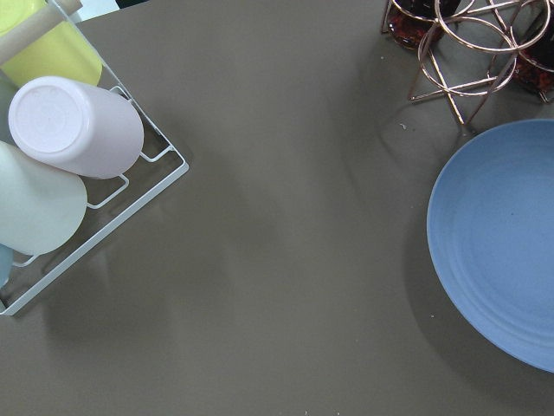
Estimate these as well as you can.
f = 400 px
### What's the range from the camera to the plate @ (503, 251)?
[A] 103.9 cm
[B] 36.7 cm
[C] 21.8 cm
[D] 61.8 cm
[B] 36.7 cm

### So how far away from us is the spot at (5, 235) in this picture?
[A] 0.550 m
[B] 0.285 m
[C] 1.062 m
[B] 0.285 m

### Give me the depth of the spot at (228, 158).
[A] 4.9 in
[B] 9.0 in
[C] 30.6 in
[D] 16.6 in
[D] 16.6 in

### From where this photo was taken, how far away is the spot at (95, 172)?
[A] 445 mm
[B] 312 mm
[B] 312 mm

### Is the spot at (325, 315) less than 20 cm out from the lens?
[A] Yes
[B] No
[B] No

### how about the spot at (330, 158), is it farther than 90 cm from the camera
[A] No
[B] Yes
[A] No

